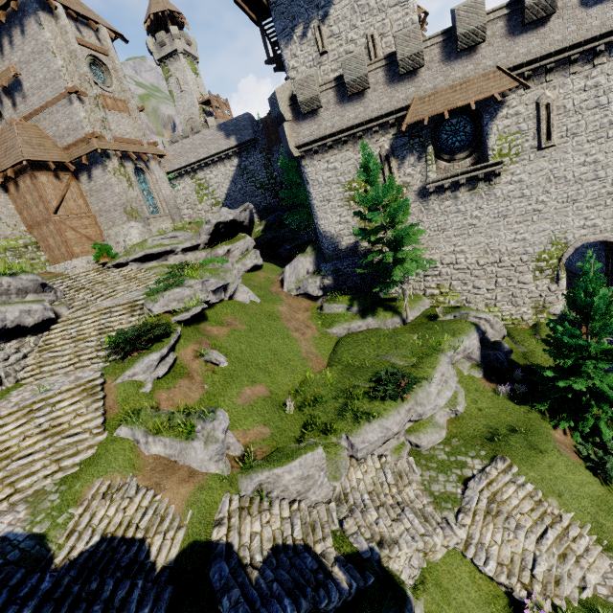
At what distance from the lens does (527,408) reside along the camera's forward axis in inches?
582

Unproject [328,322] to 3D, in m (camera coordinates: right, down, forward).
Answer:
(1.46, 1.07, 20.77)

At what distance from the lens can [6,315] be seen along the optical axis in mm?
13180

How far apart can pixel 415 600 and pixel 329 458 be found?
4.63 m

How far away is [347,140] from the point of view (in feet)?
64.6

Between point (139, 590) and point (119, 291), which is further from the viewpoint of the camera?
point (119, 291)

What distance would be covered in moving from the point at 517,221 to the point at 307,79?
1545 cm

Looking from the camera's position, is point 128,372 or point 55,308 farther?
point 55,308

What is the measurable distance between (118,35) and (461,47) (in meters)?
25.7

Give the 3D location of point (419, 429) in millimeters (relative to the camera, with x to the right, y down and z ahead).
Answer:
(5212, 5700, 14195)

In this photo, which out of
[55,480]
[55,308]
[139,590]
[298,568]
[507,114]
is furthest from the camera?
[507,114]

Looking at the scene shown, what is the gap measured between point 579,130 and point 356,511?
2197 centimetres

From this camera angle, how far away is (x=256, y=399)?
13.8 metres

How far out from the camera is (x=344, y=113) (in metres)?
19.0

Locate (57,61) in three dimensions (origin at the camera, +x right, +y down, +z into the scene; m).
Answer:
(-16.24, -15.99, 20.03)

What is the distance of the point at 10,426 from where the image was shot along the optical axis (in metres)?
10.5

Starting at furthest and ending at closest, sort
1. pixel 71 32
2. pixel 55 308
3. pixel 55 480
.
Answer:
pixel 71 32
pixel 55 308
pixel 55 480

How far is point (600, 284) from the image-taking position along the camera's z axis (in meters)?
12.3

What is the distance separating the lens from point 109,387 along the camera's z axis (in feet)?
39.1

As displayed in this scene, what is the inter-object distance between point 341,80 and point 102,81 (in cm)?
1828

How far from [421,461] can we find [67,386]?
14.7 m

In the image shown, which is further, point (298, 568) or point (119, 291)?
point (119, 291)

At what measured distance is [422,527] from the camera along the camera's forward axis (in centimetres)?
1059
